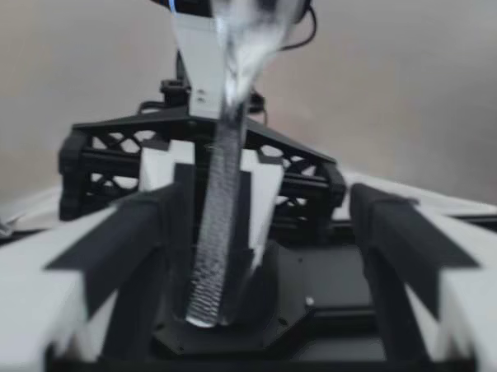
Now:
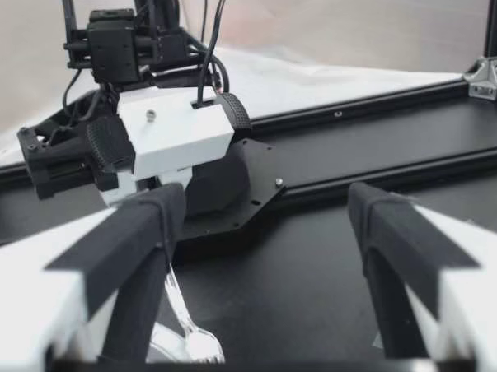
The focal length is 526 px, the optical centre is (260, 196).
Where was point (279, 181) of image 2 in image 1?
[310, 301]
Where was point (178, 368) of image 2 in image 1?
on the gripper
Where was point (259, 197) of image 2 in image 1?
[286, 316]
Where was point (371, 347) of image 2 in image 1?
out of view
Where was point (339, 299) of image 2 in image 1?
out of view
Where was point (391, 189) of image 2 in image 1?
hidden
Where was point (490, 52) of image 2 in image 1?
out of view
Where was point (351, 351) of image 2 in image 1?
out of view
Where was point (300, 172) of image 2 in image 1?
[330, 290]
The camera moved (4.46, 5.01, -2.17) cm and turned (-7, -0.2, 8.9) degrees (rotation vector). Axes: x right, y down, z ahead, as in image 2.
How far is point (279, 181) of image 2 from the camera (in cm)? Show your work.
In image 1: (310, 301)
Lens distortion: small
Without the rotation = (310, 301) rotated by (7, 0.2, -8.9) degrees = (322, 227)
Disparity in y = 227 − 181 = 46 px
Pixels from centre = 227 − 196 = 31 px
Depth = (focal length × move down − pixels from centre × move ahead) / disparity = (526 × 5.01 − 31 × (-2.17)) / 46 = (2635.26 − (-67.27)) / 46 = 2702.53 / 46 = 58.8 cm
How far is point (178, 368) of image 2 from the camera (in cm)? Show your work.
In image 1: it moves with the camera, so can't triangulate
Estimated depth ≈ 6.0 cm
